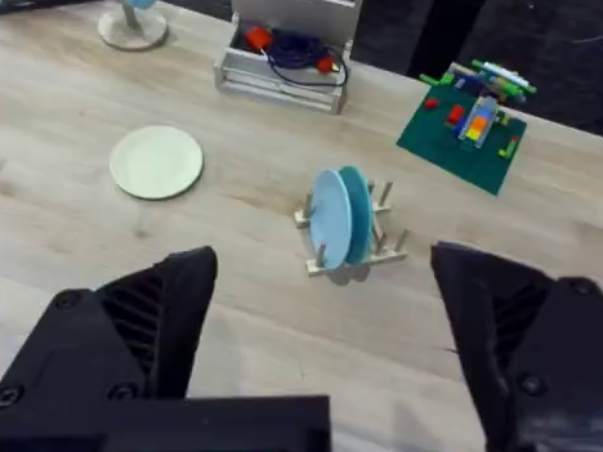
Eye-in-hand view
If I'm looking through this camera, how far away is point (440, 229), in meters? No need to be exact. around 0.62 meters
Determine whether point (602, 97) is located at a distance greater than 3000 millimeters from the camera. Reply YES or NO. NO
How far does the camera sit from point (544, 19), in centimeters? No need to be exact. around 218 centimeters
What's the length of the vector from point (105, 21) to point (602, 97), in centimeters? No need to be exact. around 207 centimeters
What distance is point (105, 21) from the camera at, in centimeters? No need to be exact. around 73 centimeters
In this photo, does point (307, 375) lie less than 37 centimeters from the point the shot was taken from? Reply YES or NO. NO
